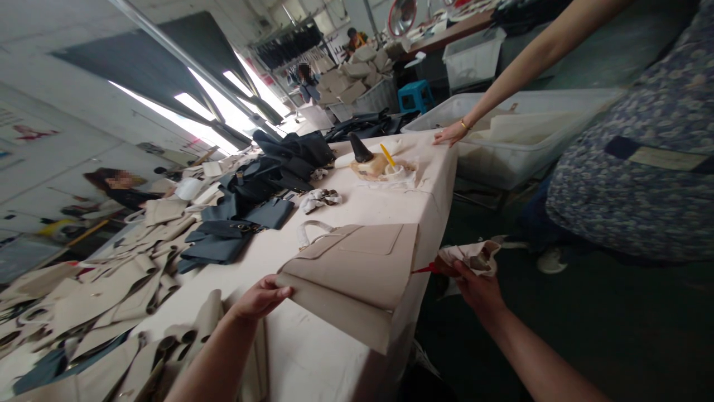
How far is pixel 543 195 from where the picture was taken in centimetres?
53.7

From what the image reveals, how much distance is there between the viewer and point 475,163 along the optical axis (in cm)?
94.0

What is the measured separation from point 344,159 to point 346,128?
2.021ft

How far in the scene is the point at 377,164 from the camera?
0.663 m

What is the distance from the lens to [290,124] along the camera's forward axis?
242.32 inches

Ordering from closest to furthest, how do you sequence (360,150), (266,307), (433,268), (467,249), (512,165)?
(266,307) < (467,249) < (433,268) < (360,150) < (512,165)

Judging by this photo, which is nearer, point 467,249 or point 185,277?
point 467,249

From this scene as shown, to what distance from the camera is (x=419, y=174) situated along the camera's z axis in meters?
0.647

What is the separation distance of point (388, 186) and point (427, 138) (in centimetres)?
42.9

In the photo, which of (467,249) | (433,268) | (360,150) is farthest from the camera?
(360,150)

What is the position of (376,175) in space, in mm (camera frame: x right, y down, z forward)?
(59, -140, 682)

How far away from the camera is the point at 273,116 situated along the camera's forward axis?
6652 mm

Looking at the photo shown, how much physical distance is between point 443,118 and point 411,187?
0.930 metres

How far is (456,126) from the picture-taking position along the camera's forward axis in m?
0.616

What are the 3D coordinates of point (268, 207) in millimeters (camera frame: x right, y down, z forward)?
(-448, 29, 868)

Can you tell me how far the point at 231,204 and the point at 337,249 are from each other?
85.6 cm

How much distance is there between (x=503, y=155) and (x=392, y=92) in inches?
117.53

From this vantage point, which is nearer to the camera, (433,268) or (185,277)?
(433,268)

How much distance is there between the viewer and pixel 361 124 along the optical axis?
1.284 m

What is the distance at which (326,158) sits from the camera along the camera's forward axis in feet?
3.281

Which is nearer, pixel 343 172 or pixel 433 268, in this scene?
pixel 433 268

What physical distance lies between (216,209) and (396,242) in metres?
1.055

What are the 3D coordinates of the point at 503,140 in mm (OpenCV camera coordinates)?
(608, -355, 758)
